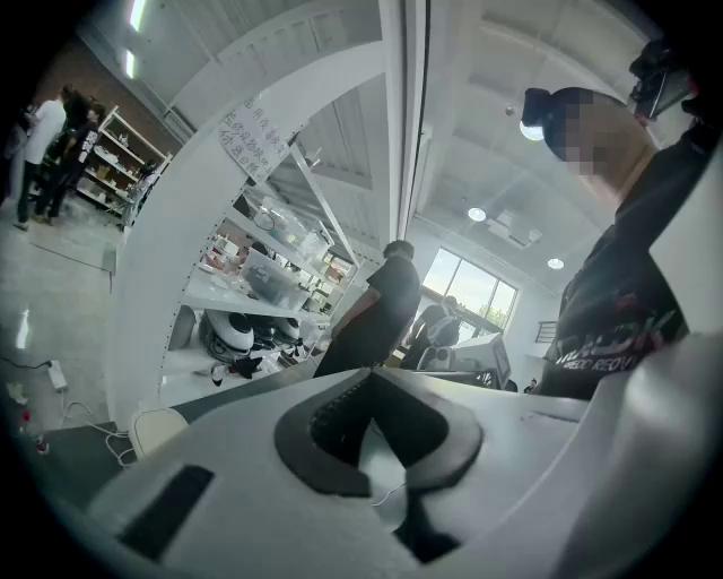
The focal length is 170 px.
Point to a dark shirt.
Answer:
(634, 328)

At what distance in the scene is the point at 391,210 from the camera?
2231 millimetres

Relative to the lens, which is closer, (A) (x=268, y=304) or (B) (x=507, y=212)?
(A) (x=268, y=304)

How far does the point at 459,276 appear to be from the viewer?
4.694m

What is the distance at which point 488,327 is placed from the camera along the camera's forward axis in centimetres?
426.4

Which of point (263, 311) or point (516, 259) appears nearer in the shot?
point (263, 311)

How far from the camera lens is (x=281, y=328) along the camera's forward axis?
157.7 cm

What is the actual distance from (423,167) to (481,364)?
4.512 meters

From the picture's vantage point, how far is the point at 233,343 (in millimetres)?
905

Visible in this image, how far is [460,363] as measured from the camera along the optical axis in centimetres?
19.8

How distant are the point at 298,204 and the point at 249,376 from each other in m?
1.642

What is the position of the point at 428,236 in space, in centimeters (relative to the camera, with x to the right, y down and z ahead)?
(186.7, -155.2, 488.6)

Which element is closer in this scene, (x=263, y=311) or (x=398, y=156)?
(x=263, y=311)

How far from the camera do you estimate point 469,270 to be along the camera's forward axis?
4.658 metres

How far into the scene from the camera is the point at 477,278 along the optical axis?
4575 millimetres

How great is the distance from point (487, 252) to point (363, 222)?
140.82 inches

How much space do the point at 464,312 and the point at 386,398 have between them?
5272mm

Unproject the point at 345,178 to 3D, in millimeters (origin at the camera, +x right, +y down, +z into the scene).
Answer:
(-330, -1679, 2335)
